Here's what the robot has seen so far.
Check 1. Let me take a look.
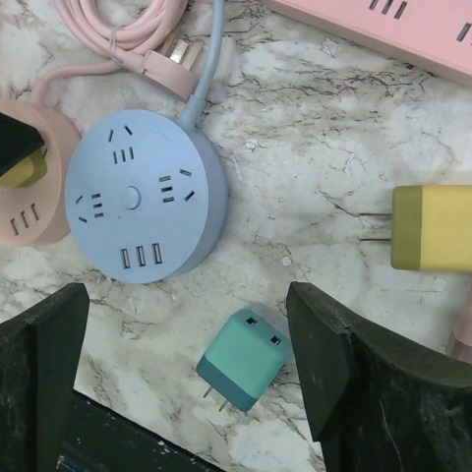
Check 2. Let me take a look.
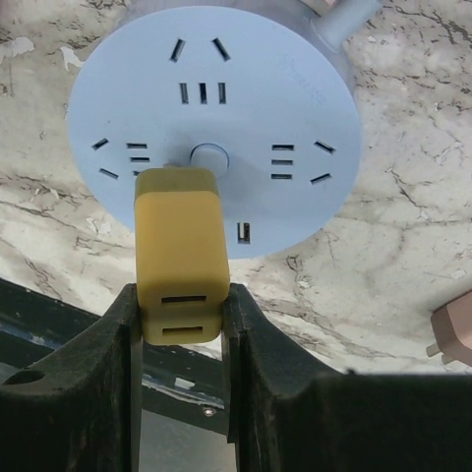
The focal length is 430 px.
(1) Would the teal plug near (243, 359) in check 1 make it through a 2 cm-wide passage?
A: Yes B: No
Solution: B
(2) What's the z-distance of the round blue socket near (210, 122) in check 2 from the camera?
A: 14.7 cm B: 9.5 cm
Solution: A
